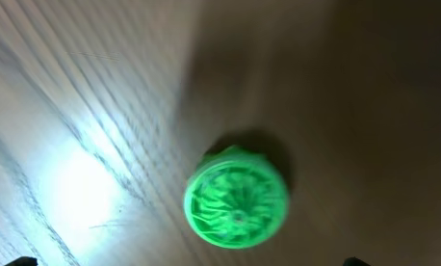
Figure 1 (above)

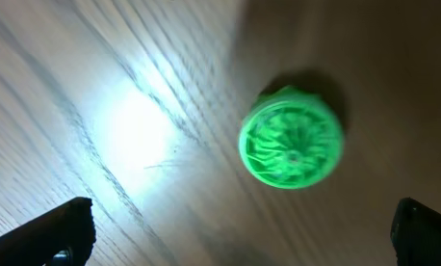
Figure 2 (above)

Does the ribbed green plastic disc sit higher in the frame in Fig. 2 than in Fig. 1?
yes
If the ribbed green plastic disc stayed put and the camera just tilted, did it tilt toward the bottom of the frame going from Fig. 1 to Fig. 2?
yes
